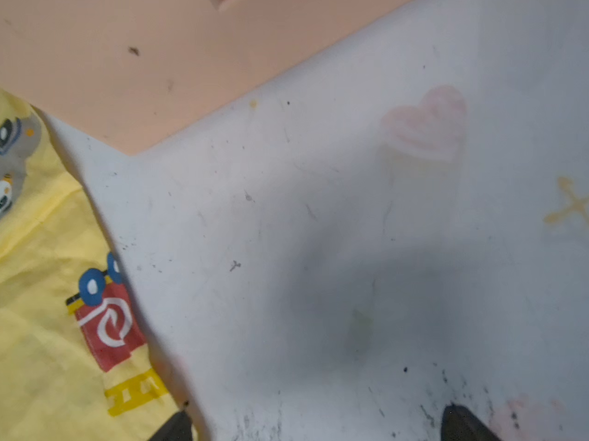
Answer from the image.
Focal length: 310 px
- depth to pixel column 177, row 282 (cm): 16.0
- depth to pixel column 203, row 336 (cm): 15.0
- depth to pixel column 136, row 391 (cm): 15.2
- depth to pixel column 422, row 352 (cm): 12.3
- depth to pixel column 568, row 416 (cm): 10.5
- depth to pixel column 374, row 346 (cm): 12.8
